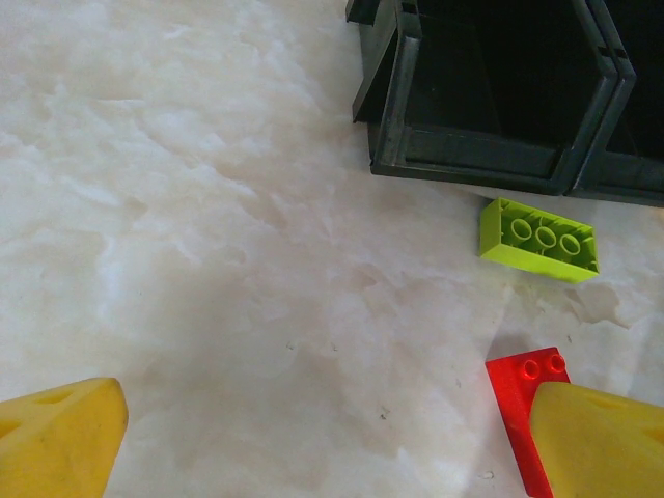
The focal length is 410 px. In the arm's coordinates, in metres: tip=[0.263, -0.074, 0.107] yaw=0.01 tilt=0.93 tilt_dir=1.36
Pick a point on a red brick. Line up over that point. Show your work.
Red brick: at (519, 394)
Going straight down, the gripper lands at: (266, 421)
Error right in the image ~ 0.115 m
Error up in the image ~ 0.014 m
Image right, in the arm's axes = (cos(yaw), sin(yaw)) = (cos(0.01), sin(0.01)) = (1.000, 0.010)
Image up, in the arm's axes = (-sin(yaw), cos(yaw)) = (-0.010, 1.000)
Move = error right * image right + error up * image up = 0.115 * (1.000, 0.010) + 0.014 * (-0.010, 1.000) = (0.115, 0.015) m
Goal = tip + move = (0.263, -0.074) + (0.115, 0.015) = (0.378, -0.059) m
Length of the move = sqrt(0.115**2 + 0.015**2) = 0.116 m
Lined up before moving (within 0.02 m)? 0.116 >= 0.02, so no
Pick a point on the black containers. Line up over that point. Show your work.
Black containers: at (477, 104)
Going straight down, the gripper lands at: (266, 421)
Error right in the image ~ 0.134 m
Error up in the image ~ 0.212 m
Image right, in the arm's axes = (cos(yaw), sin(yaw)) = (cos(0.01), sin(0.01)) = (1.000, 0.010)
Image up, in the arm's axes = (-sin(yaw), cos(yaw)) = (-0.010, 1.000)
Move = error right * image right + error up * image up = 0.134 * (1.000, 0.010) + 0.212 * (-0.010, 1.000) = (0.132, 0.213) m
Goal = tip + move = (0.263, -0.074) + (0.132, 0.213) = (0.395, 0.139) m
Length of the move = sqrt(0.132**2 + 0.213**2) = 0.251 m
Lined up before moving (within 0.02 m)? 0.251 >= 0.02, so no
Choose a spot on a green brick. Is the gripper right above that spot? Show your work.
Green brick: at (537, 240)
Going straight down, the gripper lands at: (266, 421)
Error right in the image ~ 0.142 m
Error up in the image ~ 0.097 m
Image right, in the arm's axes = (cos(yaw), sin(yaw)) = (cos(0.01), sin(0.01)) = (1.000, 0.010)
Image up, in the arm's axes = (-sin(yaw), cos(yaw)) = (-0.010, 1.000)
Move = error right * image right + error up * image up = 0.142 * (1.000, 0.010) + 0.097 * (-0.010, 1.000) = (0.141, 0.098) m
Goal = tip + move = (0.263, -0.074) + (0.141, 0.098) = (0.404, 0.024) m
Length of the move = sqrt(0.141**2 + 0.098**2) = 0.172 m
Lined up (within 0.02 m)? 0.172 >= 0.02, so no
